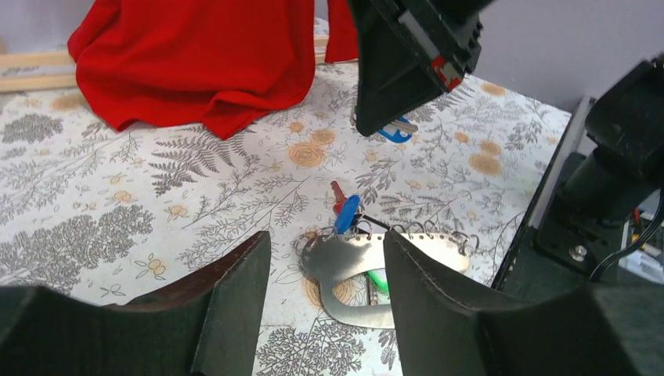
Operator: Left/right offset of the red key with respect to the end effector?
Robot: 0.9 centimeters right to line up with the red key.
